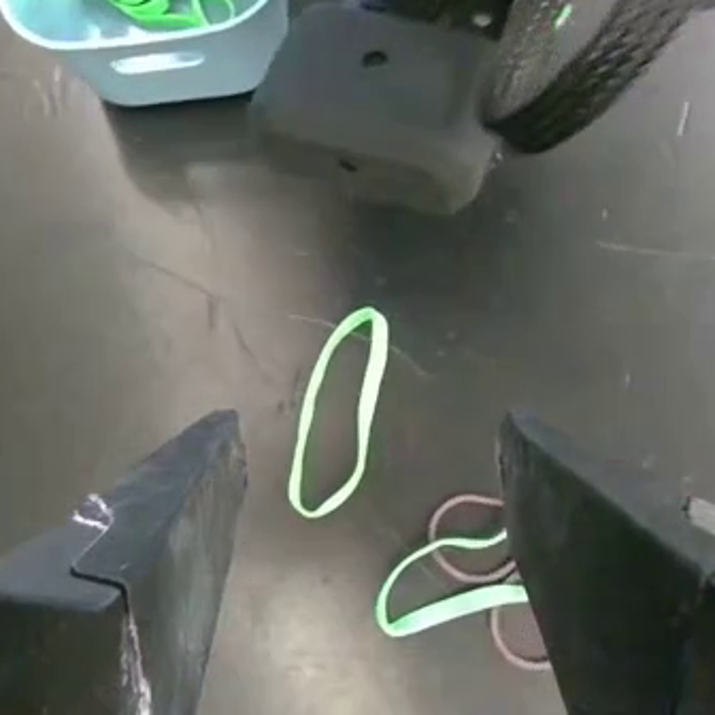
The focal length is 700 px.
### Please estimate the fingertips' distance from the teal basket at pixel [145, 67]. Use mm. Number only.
197

